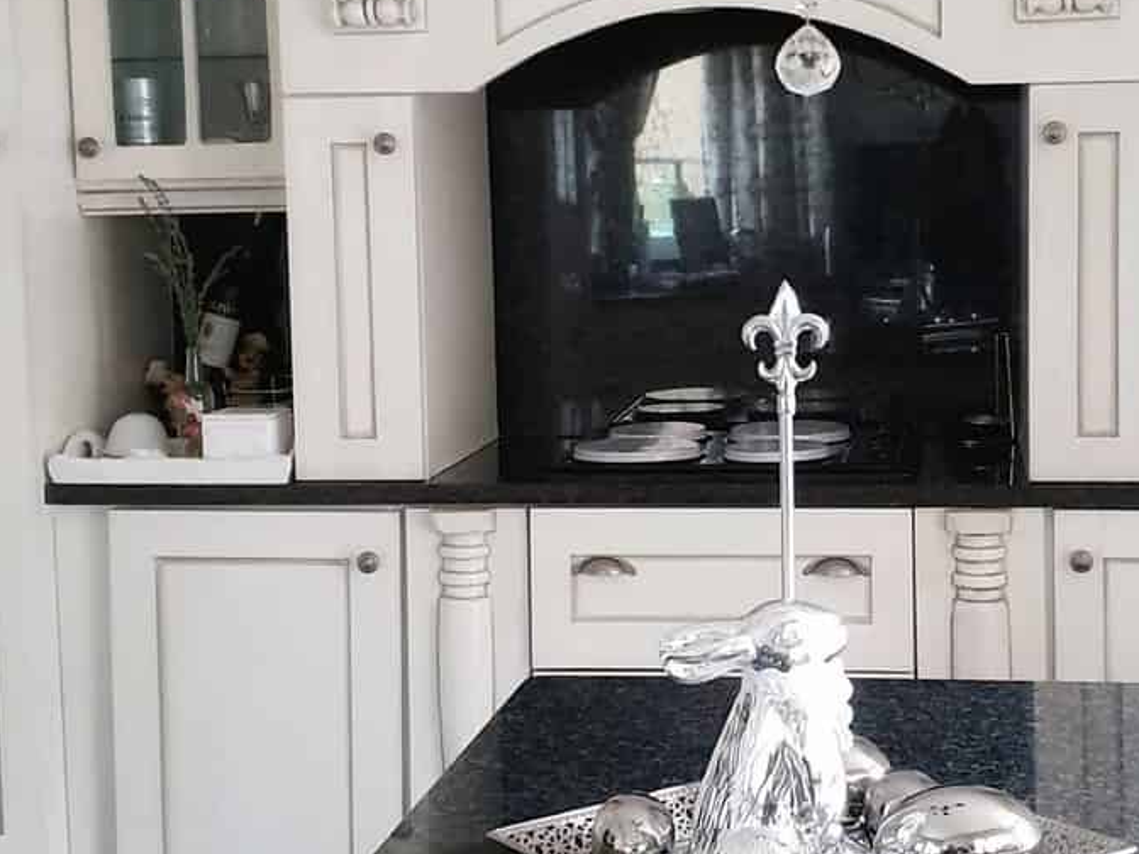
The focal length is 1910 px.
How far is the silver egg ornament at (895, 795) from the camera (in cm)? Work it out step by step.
Opposite edges: (864, 829), (928, 775)
Physical span ~ 6.5 cm
Span in the image = sqrt((928 - 864)**2 + (829 - 775)**2) = 84 px
Distance = focal length * physical span / span in the image = 1910 * 6.5 / 84 = 147.8 cm
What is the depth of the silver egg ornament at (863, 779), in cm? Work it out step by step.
Opposite edges: (874, 743), (853, 818)
Physical span ~ 6.3 cm
Span in the image = sqrt((874 - 853)**2 + (818 - 743)**2) = 78 px
Distance = focal length * physical span / span in the image = 1910 * 6.3 / 78 = 154.3 cm
